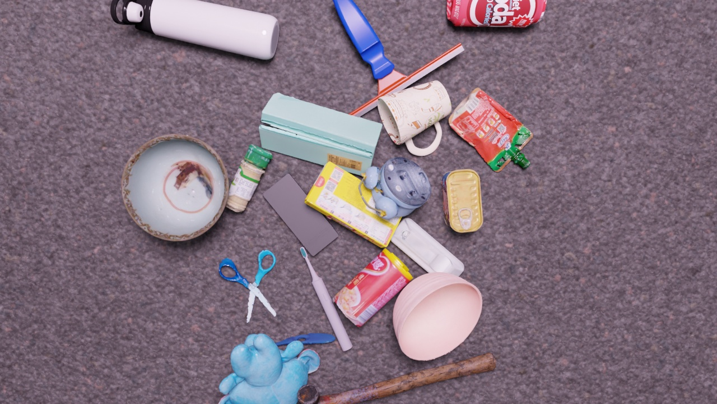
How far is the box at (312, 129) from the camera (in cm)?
83.2
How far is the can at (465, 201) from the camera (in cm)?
83.7
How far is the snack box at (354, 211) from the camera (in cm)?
83.1
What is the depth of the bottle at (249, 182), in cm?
83.7
